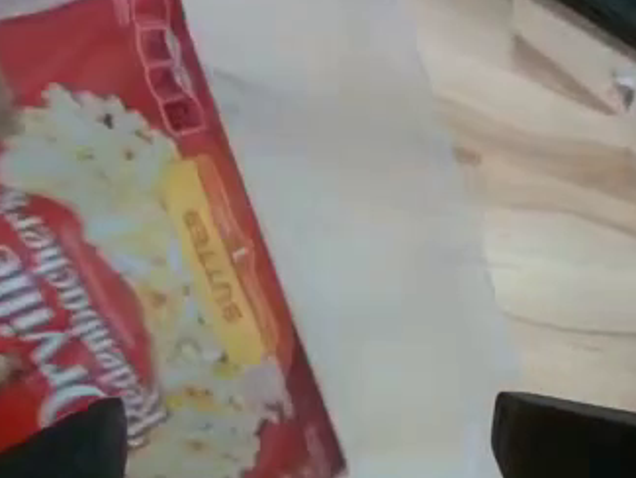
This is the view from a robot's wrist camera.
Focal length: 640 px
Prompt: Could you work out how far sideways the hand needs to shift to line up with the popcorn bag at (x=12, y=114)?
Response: 65 mm left

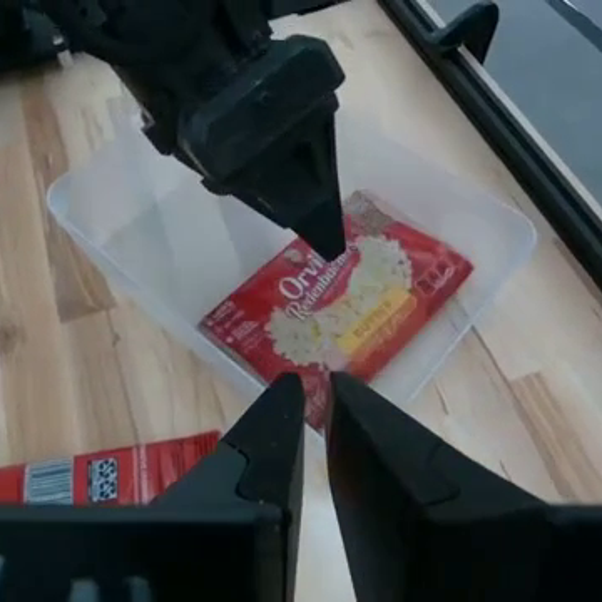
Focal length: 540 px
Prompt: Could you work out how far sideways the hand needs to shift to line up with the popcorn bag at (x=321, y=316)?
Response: 25 mm right

